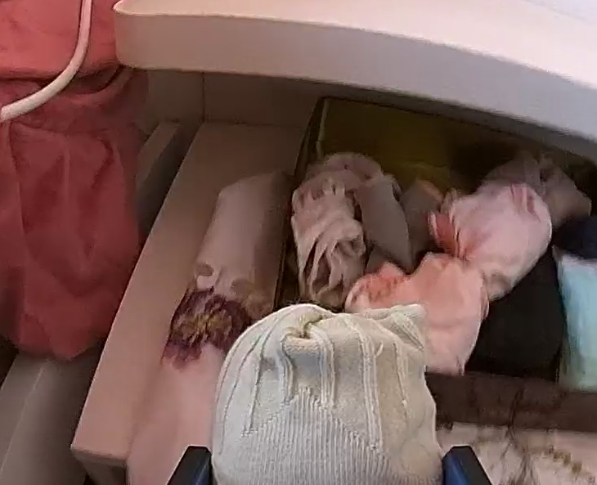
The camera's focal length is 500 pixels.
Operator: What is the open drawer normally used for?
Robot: Storing clothes and other belongings
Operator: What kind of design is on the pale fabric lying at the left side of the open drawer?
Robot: Floral
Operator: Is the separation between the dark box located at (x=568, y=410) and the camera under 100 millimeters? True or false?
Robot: false
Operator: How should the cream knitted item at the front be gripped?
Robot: Gently, without snagging the knit
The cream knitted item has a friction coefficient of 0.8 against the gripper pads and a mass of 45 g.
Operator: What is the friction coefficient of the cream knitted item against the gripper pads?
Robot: 0.8
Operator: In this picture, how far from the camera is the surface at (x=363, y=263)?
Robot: approx. 294 millimeters
